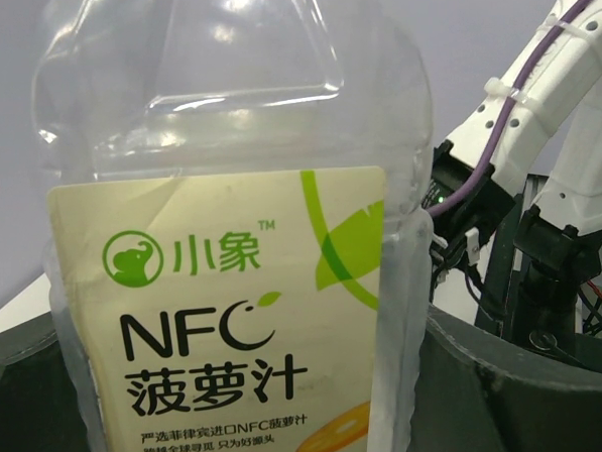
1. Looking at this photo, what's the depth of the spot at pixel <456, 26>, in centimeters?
About 73.1 cm from the camera.
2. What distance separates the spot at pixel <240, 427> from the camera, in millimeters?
About 75 mm.
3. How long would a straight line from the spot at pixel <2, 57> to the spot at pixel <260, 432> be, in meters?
It's about 0.768 m.
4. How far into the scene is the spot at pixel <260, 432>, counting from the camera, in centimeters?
Looks like 7.6 cm.
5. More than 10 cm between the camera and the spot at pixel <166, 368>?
no
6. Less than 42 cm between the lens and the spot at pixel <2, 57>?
no
